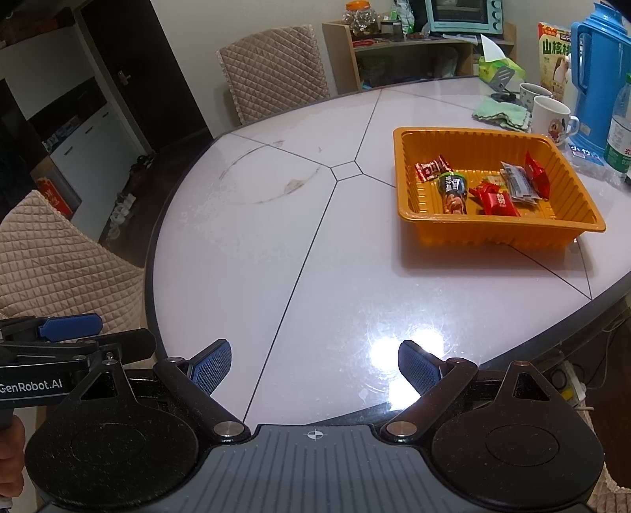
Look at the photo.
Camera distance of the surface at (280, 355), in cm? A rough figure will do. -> That's 31 centimetres.
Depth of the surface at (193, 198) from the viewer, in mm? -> 548 millimetres or so.
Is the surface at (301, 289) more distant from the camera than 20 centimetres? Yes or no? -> yes
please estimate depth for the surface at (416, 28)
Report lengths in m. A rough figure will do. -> Around 0.99 metres.
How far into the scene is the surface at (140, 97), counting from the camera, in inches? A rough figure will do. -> About 89 inches.
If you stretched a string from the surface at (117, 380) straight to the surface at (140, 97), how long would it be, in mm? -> That's roughly 3353 millimetres.
